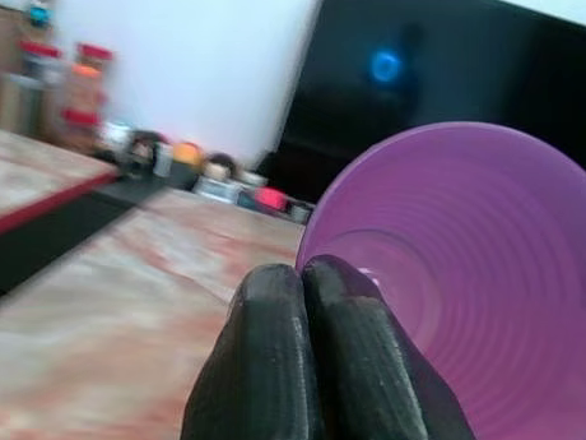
* **far object the spot at (x=563, y=184) vs the spot at (x=88, y=371):** The spot at (x=88, y=371)
* **far object the spot at (x=66, y=285) vs the spot at (x=536, y=344):** The spot at (x=66, y=285)
* **far object the spot at (x=493, y=163) vs the spot at (x=10, y=152):** The spot at (x=10, y=152)
